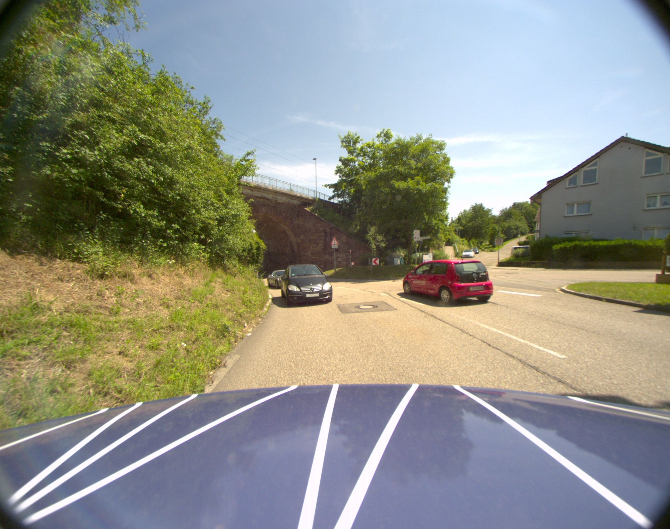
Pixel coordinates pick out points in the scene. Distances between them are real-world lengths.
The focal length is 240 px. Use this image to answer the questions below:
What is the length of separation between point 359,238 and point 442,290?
19.2 meters

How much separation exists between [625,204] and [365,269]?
23517 millimetres

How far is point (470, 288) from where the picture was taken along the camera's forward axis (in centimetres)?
671

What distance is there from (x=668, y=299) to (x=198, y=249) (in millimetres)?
14543

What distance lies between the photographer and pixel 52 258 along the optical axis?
3.65 metres

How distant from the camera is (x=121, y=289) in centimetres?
427

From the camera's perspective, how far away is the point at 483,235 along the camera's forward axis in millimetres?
69139

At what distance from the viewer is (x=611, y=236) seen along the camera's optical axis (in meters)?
21.4

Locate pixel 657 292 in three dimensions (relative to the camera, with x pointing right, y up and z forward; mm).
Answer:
(10519, -828, 7704)

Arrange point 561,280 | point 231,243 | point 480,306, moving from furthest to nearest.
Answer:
point 561,280 → point 231,243 → point 480,306

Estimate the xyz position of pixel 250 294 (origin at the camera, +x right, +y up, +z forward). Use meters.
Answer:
(-3.23, -1.04, 8.88)

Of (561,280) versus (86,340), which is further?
(561,280)

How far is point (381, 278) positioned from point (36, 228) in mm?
16802

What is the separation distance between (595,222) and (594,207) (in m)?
1.40

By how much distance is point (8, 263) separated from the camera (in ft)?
10.5

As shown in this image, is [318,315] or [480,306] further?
[318,315]

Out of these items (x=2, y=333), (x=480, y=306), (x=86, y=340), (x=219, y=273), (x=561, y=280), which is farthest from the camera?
(x=561, y=280)

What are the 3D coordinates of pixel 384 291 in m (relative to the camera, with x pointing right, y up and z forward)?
(2.53, -1.27, 12.43)

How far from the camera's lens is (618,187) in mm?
20875

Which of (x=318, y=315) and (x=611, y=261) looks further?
(x=611, y=261)

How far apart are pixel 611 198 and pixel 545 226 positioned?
4885 mm

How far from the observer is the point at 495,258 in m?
40.1

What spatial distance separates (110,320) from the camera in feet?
11.1
